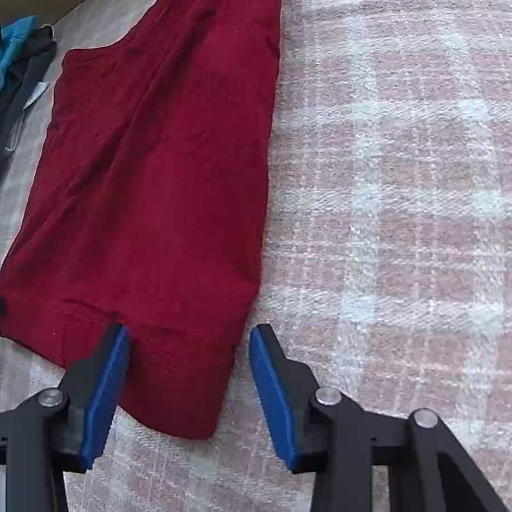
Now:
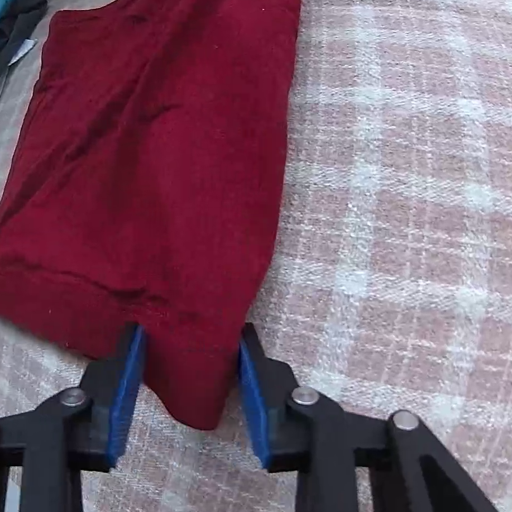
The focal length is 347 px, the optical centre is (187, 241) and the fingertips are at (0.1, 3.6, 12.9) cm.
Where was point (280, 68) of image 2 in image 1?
[261, 92]
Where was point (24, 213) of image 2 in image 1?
[34, 244]
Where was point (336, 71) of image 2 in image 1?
[332, 89]
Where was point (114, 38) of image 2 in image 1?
[116, 75]
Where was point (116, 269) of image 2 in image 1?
[116, 298]
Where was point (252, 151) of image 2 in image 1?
[236, 179]
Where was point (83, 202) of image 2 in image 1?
[86, 235]
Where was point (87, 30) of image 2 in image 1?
[93, 68]
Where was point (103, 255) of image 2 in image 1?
[104, 284]
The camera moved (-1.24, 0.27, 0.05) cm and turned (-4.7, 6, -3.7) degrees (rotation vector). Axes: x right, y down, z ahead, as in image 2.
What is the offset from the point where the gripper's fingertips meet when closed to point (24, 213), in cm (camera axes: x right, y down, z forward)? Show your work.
In image 1: (34, 244)
Lens distortion: too large to triangulate
Estimated depth ~ 18.6 cm
Right of the camera ~ -9.5 cm
Down from the camera ~ -1.7 cm
Offset = (right, down, depth) - fingertips = (-9.5, -1.7, 18.6) - (0.1, 3.6, 12.9) = (-9.6, -5.3, 5.7) cm
Between the fingers? no
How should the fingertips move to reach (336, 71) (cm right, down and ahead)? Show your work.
In image 1: (332, 89)
Lens distortion: too large to triangulate
Estimated depth ~ 12.7 cm
Right of the camera ~ 6.4 cm
Down from the camera ~ -7.4 cm
Offset = (right, down, depth) - fingertips = (6.4, -7.4, 12.7) - (0.1, 3.6, 12.9) = (6.3, -11.0, -0.2) cm
Between the fingers? no
